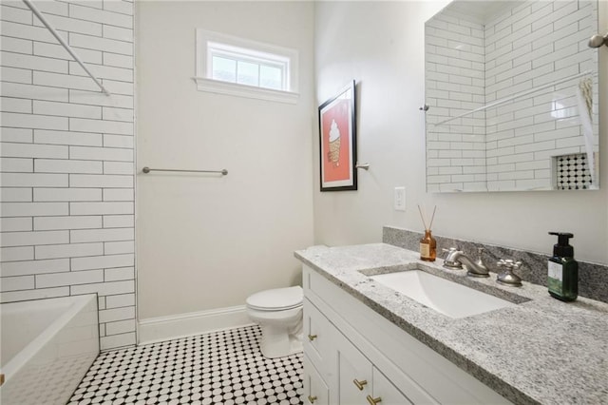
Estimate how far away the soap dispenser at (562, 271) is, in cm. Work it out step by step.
Edges: (564, 232), (562, 301)
Real span ~ 17.4 cm
Span in the image = sqrt((564 - 562)**2 + (301 - 232)**2) = 69 px
Focal length ~ 270 px
Distance = focal length * real span / span in the image = 270 * 17.4 / 69 = 68.1 cm
